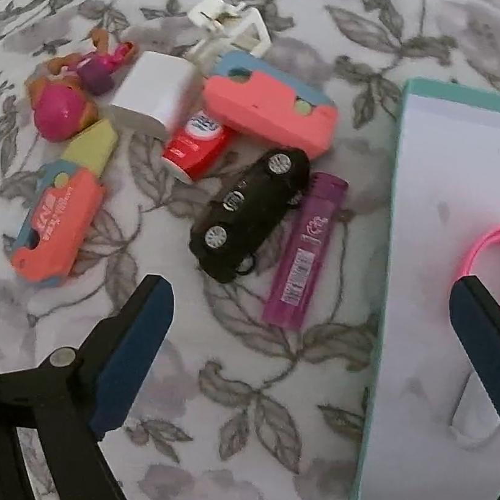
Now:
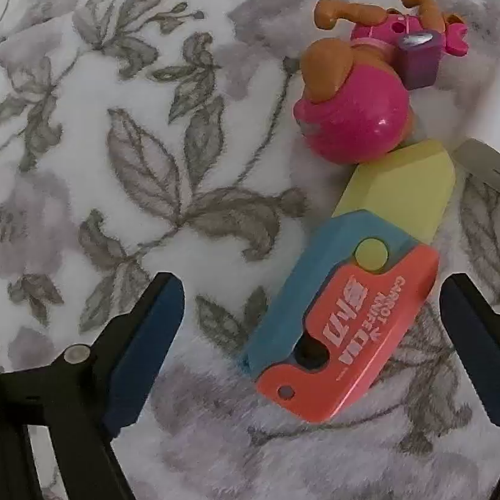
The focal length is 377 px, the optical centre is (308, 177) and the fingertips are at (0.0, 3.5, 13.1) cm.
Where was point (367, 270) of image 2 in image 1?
[58, 188]
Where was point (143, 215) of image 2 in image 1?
out of view
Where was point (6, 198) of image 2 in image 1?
out of view
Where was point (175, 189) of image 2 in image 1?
out of view
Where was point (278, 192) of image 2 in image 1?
[37, 168]
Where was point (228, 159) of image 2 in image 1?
[17, 158]
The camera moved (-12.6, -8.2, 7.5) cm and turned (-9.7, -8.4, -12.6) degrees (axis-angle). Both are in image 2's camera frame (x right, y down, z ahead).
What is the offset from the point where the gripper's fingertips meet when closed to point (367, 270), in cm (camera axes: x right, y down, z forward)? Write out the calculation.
In image 1: (58, 188)
Lens distortion: too large to triangulate
Estimated depth ~ 11.5 cm
Right of the camera = (x - centre x) * depth / focal length = (367 - 308) * 11.5 / 377 = 1.8 cm
Down from the camera = (y - centre y) * depth / focal length = (270 - 177) * 11.5 / 377 = 2.8 cm
From the fingertips = (right, down, depth) - fingertips = (1.8, 2.8, 11.5) - (0.0, 3.5, 13.1) = (1.8, -0.7, -1.6) cm
Between the fingers? yes
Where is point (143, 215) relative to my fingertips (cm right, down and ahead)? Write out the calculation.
In image 1: out of view, so can't triangulate
Estimated depth ~ 13.9 cm
Right of the camera ~ -6.6 cm
Down from the camera ~ 1.5 cm
From the fingertips = (right, down, depth) - fingertips = (-6.6, 1.5, 13.9) - (0.0, 3.5, 13.1) = (-6.6, -2.0, 0.8) cm
Between the fingers? no
